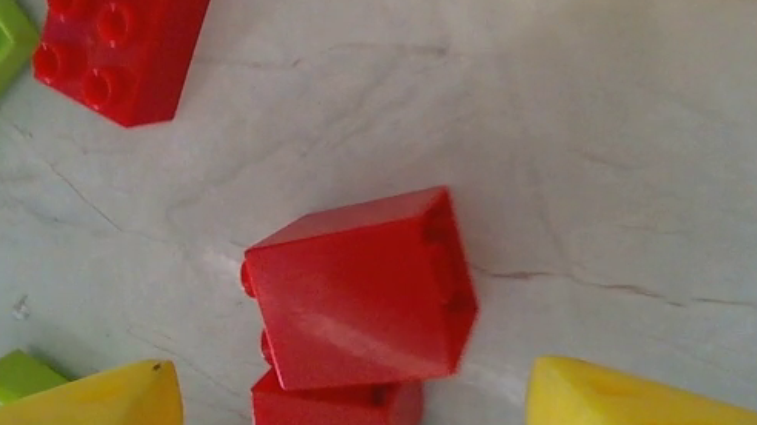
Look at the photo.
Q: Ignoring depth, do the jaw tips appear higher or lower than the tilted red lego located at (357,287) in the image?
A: The jaw tips are lower in the image.
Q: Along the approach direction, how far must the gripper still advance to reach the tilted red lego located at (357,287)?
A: The tilted red lego located at (357,287) is 0.027 m ahead.
